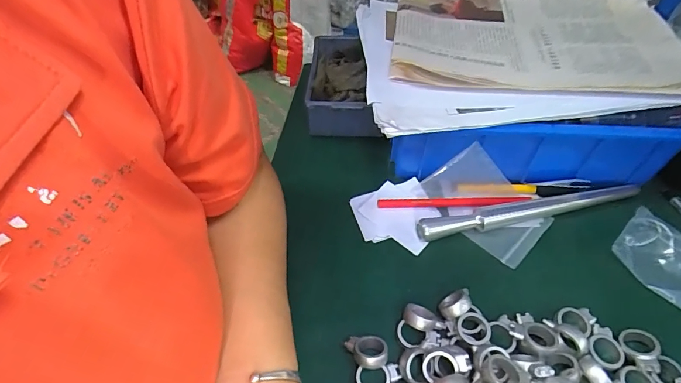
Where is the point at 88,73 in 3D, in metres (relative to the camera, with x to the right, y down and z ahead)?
(-0.096, -0.045, 0.144)

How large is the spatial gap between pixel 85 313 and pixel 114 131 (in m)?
0.075

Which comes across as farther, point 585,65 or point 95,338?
point 585,65

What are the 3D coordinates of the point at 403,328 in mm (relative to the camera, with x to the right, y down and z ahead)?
(51, 110, 303)

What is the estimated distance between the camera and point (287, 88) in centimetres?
201.5

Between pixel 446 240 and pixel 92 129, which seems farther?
pixel 446 240

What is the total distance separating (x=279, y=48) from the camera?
1.960 m

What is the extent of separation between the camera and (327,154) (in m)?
0.476

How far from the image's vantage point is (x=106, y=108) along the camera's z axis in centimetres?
15.2

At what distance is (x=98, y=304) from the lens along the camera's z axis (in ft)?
0.512

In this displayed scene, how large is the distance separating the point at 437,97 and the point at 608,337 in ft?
0.820

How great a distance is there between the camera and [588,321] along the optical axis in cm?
30.9

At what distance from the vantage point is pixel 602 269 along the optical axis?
0.345 metres

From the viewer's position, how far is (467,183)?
400mm

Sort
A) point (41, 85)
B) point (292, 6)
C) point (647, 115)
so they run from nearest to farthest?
point (41, 85) → point (647, 115) → point (292, 6)

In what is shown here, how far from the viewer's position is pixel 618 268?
0.344 meters

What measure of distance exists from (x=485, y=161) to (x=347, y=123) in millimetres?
161

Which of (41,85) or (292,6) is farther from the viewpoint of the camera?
(292,6)

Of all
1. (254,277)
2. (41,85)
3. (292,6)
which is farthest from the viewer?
(292,6)

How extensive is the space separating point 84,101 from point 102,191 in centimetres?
3.5

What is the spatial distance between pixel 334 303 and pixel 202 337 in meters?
0.137

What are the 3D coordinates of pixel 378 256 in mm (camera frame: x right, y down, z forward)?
(37, 62, 360)

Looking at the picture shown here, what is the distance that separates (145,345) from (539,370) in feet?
0.833
